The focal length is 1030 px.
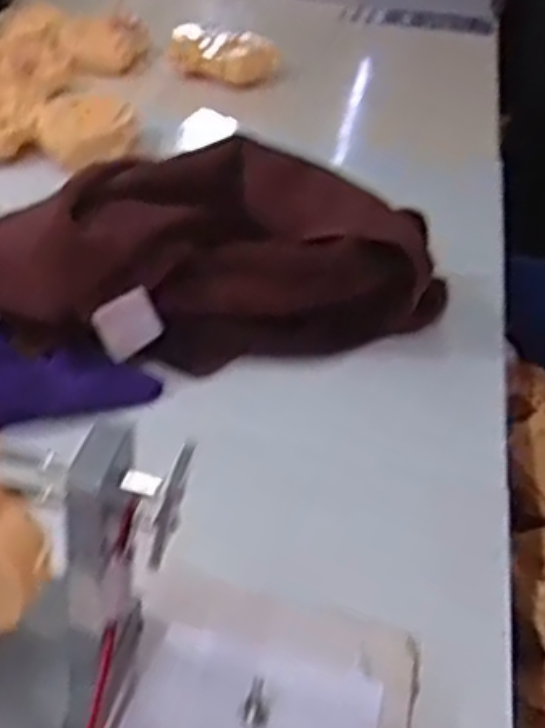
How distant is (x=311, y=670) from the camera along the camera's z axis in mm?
319

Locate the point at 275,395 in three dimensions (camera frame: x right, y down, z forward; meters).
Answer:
(0.001, 0.016, 0.544)

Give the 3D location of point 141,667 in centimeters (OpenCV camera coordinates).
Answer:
(-4.0, 9.0, 31.6)

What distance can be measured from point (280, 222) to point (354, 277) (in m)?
0.06

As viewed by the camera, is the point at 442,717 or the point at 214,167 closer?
the point at 442,717

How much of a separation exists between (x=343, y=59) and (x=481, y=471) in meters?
0.83

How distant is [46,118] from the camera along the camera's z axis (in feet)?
2.52

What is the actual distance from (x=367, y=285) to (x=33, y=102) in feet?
1.20

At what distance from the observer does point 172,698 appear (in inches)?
12.12

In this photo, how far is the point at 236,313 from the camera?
22.48 inches

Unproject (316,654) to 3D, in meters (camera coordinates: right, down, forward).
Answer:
(0.013, 0.087, 0.324)

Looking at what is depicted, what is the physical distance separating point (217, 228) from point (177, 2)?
2.498 feet

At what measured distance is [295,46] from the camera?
1.27m

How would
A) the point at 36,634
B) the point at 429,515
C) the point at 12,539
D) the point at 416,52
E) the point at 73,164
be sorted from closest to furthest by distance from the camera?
the point at 12,539 → the point at 36,634 → the point at 429,515 → the point at 73,164 → the point at 416,52

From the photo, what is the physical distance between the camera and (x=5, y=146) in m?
0.74

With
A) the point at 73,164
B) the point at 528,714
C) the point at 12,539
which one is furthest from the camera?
the point at 73,164

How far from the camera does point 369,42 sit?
120.8cm

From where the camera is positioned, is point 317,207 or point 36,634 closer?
point 36,634

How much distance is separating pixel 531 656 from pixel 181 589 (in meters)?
0.30

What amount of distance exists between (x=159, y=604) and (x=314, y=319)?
0.882 ft

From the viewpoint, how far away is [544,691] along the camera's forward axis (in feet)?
1.86

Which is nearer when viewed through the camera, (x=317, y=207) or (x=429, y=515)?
(x=429, y=515)

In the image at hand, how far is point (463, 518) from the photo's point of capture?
492 mm
